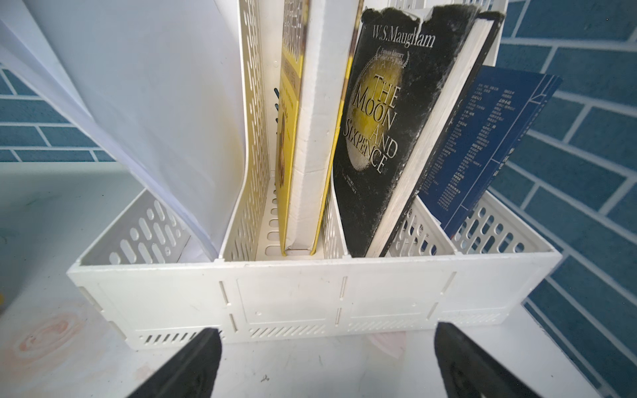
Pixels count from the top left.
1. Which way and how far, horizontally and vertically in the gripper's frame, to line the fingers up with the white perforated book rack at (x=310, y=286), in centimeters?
Left 0.7 cm, down 2.9 cm.
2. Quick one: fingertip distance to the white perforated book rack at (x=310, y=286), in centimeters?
Approx. 6.0 cm.
